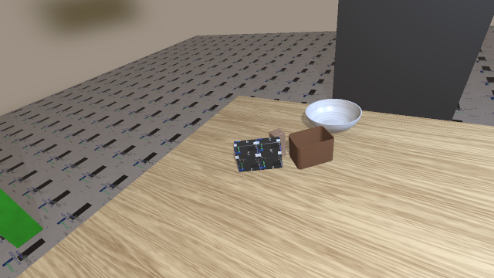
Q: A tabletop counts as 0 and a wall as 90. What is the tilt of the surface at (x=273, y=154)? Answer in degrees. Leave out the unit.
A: 90
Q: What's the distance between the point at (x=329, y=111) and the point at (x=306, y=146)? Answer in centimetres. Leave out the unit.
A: 28
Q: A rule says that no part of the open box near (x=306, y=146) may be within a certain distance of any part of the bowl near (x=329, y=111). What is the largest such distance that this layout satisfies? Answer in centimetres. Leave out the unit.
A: 4
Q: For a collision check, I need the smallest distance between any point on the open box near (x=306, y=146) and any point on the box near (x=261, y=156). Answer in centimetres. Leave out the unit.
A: 3
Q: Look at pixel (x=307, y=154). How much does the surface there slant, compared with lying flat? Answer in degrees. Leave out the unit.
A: 90
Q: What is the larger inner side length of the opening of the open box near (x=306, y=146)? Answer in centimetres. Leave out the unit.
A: 10
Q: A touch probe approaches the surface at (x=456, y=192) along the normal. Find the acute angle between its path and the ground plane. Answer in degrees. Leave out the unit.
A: 90
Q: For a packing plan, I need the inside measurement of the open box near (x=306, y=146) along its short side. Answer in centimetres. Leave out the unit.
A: 7
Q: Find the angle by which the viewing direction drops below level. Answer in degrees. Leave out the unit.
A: 35
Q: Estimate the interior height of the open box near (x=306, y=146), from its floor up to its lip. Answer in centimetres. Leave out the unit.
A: 7
